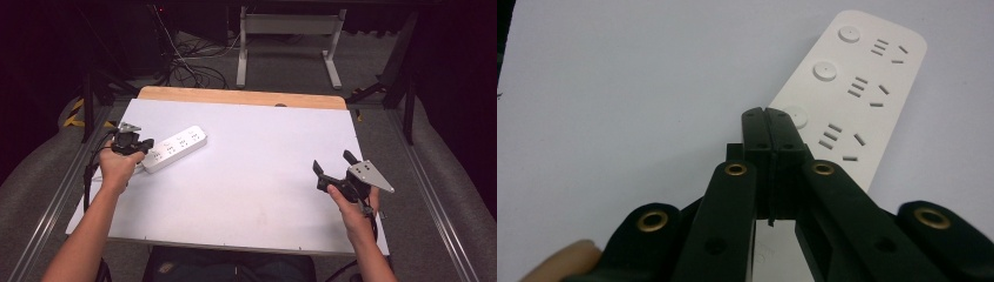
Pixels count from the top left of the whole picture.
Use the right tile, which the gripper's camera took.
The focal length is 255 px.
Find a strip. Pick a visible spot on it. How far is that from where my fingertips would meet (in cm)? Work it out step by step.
Where the fingertips would meet: pixel (768, 145), depth ≈ 11.2 cm
Strip: pixel (849, 100), depth ≈ 15.6 cm
Ahead = object depth − fingertip depth = 15.6 − 11.2 = 4.4 cm
Right of the fingertips ≈ 5.4 cm
Down from the fingertips ≈ -2.7 cm
Distance = √(ahead² + right² + down²) = √(4.4² + 5.4² + (-2.7)²) = 7.5 cm
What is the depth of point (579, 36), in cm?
23.1
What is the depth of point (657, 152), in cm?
17.1
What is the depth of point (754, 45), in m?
0.224
